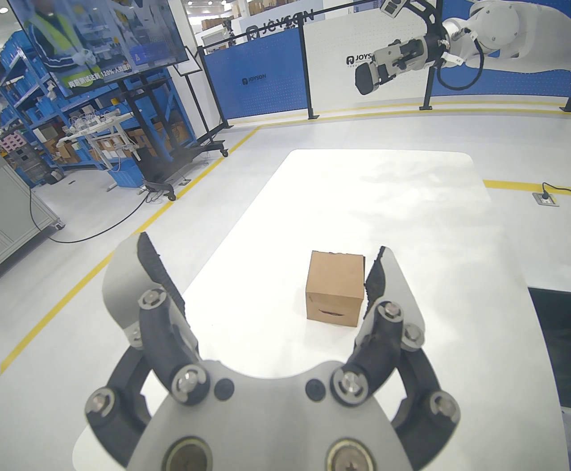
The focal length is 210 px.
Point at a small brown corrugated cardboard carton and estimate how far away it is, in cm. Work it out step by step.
Pixel: (336, 278)
Edges: (331, 323), (338, 253)
Span in pixels = √((338 − 331)² + (323 − 253)²) = 70 px
True span ≈ 11.1 cm
Depth = focal length × true span / span in pixels = 210 × 11.1 / 70 = 33.3 cm
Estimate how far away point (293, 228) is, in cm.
52.9
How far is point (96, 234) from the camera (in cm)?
202.7
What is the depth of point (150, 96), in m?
2.043
